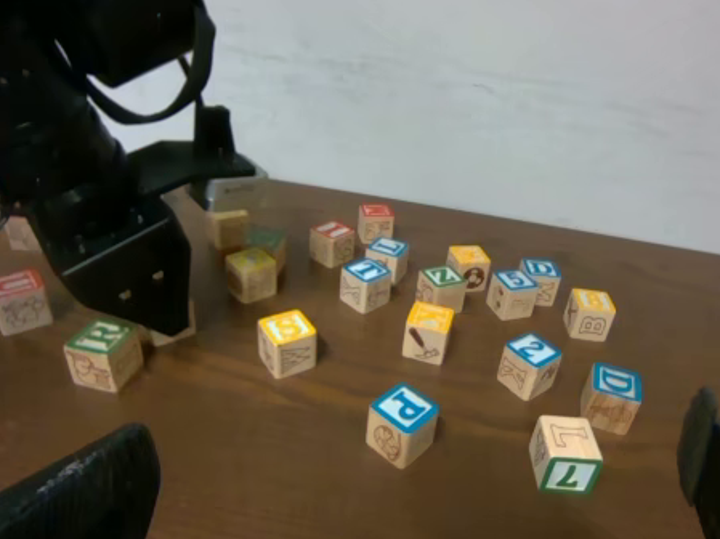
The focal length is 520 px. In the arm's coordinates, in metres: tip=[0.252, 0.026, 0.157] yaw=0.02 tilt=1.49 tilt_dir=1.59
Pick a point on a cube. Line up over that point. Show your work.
Cube: at (15, 291)
Where the gripper would land: below the picture
Error right in the picture ~ -0.258 m
Error up in the picture ~ 0.226 m
Picture right, in the arm's axes = (cos(yaw), sin(yaw)) = (cos(0.02), sin(0.02)) = (1.000, 0.020)
Picture up, in the arm's axes = (-sin(yaw), cos(yaw)) = (-0.020, 1.000)
Move = error right * picture right + error up * picture up = -0.258 * (1.000, 0.020) + 0.226 * (-0.020, 1.000) = (-0.263, 0.221) m
Goal = tip + move = (0.252, 0.026) + (-0.263, 0.221) = (-0.011, 0.247) m
Distance to move = sqrt((-0.263)**2 + 0.221**2) = 0.344 m
Lined up to begin with (within 0.02 m)? 0.344 >= 0.02, so no
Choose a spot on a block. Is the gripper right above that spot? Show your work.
Block: at (404, 411)
Where the gripper would land: below the picture
Error right in the picture ~ 0.005 m
Error up in the picture ~ 0.156 m
Picture right, in the arm's axes = (cos(yaw), sin(yaw)) = (cos(0.02), sin(0.02)) = (1.000, 0.020)
Picture up, in the arm's axes = (-sin(yaw), cos(yaw)) = (-0.020, 1.000)
Move = error right * picture right + error up * picture up = 0.005 * (1.000, 0.020) + 0.156 * (-0.020, 1.000) = (0.002, 0.156) m
Goal = tip + move = (0.252, 0.026) + (0.002, 0.156) = (0.254, 0.182) m
Distance to move = sqrt(0.002**2 + 0.156**2) = 0.156 m
Lined up (within 0.02 m)? 0.156 >= 0.02, so no
